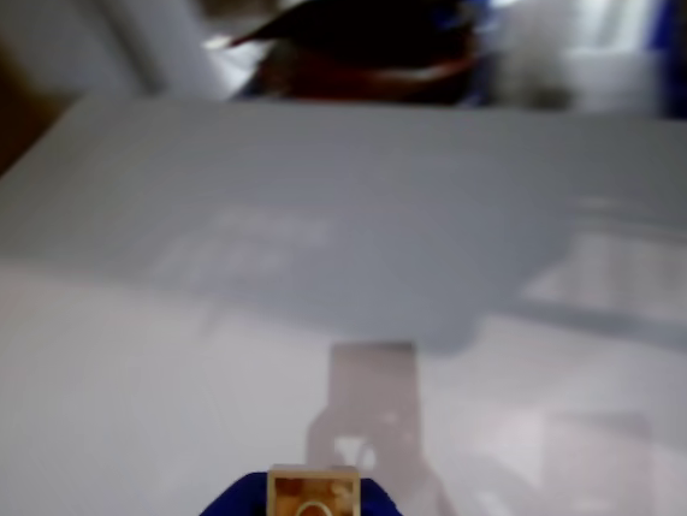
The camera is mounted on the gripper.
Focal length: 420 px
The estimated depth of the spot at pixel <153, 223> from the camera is 37 cm.
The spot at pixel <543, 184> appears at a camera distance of 31 cm.
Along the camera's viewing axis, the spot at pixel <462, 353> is 25 cm out.
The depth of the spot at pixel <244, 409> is 26 cm.
